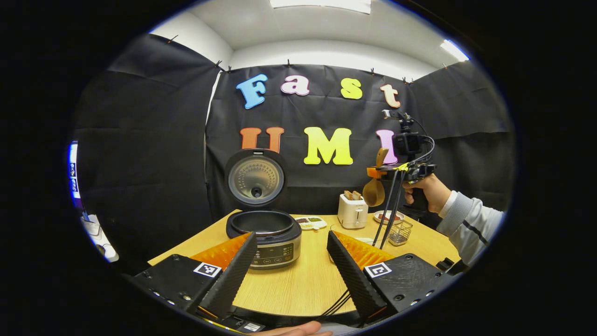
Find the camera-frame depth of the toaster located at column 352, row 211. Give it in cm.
63.6
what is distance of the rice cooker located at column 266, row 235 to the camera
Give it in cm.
34.3
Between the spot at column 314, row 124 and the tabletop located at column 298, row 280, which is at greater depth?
spot at column 314, row 124
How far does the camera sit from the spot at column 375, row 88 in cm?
94.6
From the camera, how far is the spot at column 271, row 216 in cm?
47.9
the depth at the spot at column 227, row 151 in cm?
97.3
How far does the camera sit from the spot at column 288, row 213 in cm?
96.6
